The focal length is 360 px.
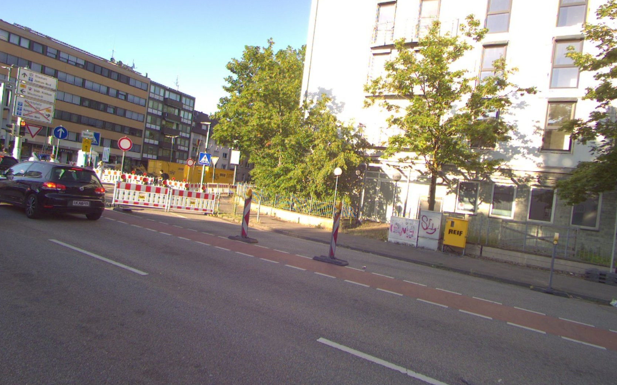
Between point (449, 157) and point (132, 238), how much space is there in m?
11.7

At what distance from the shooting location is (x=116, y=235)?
8.56m

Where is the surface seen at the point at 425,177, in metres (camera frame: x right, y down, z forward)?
(6.19, -0.75, 19.36)

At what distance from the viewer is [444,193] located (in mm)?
18853

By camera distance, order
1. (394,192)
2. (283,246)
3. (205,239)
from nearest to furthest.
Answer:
1. (205,239)
2. (283,246)
3. (394,192)

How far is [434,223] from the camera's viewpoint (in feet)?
44.4

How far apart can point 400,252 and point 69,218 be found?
10.3 m

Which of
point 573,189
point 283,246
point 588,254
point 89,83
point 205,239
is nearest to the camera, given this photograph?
point 205,239

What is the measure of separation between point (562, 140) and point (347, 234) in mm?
12820

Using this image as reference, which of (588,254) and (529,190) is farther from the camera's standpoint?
(529,190)

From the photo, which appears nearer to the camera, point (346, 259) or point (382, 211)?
point (346, 259)

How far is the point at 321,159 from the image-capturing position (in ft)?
58.8

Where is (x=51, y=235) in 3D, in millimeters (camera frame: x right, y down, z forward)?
(-5392, 867, 7540)

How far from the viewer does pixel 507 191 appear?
57.9 ft

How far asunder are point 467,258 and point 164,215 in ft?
38.2

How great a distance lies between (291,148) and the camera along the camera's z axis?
18184 millimetres

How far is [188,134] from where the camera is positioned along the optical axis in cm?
7819

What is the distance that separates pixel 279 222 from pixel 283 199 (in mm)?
1835

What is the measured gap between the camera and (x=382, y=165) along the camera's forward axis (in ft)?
60.3

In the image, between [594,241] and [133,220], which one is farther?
[594,241]

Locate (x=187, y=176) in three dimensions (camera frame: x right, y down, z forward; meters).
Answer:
(-15.66, -1.99, 46.82)

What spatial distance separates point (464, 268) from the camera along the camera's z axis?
35.8 feet

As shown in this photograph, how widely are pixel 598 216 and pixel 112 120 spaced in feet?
221
